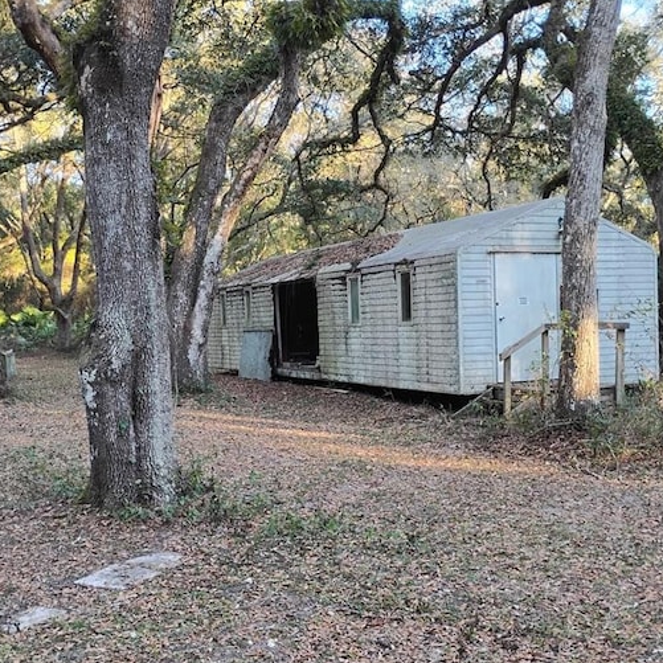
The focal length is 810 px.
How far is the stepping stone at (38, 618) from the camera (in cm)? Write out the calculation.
Endpoints: (3, 628), (64, 610)
Actual span ~ 33.9 cm
Span in the image = sqrt((64 - 3)**2 + (628 - 610)**2) = 64 px
Distance = focal length * actual span / span in the image = 810 * 33.9 / 64 = 429.0 cm
